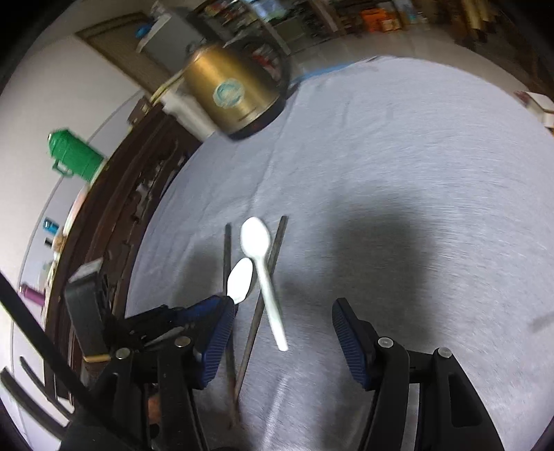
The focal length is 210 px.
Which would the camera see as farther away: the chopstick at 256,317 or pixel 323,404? the chopstick at 256,317
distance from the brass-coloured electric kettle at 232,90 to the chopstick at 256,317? approx. 35.7 cm
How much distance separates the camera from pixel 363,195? approx. 19.1 cm
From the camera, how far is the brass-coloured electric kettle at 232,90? approx. 29.3 cm
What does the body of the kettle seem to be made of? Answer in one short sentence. The kettle's body seems to be made of metal.
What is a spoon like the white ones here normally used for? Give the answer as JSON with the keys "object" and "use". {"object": "spoon", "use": "eating or stirring food"}
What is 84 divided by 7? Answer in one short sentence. 84 divided by 7 is 12.
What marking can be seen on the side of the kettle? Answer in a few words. a pale round emblem
